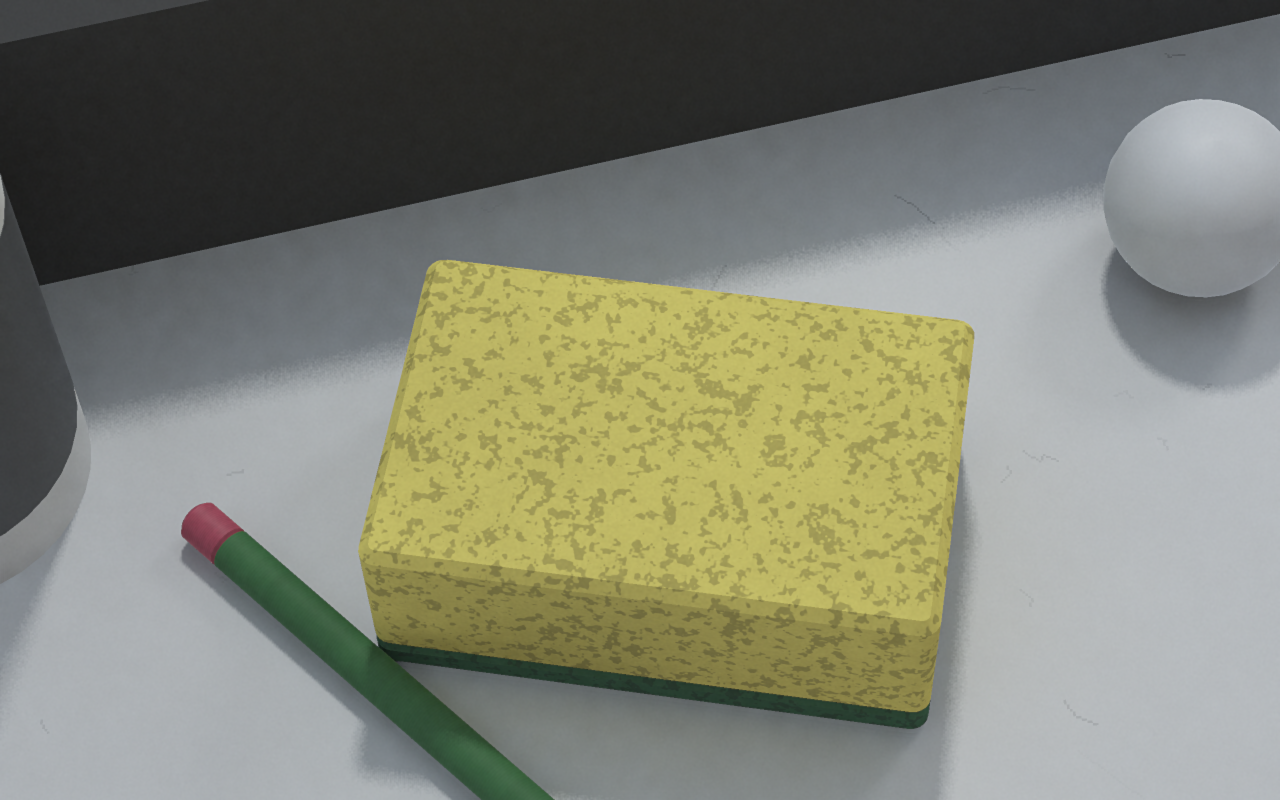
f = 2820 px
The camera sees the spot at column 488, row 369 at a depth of 20.8 inches.
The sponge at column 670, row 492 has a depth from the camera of 20.1 inches.
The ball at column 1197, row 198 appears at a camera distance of 21.7 inches.
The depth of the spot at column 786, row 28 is 22.9 inches.
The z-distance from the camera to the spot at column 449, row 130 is 22.9 inches.
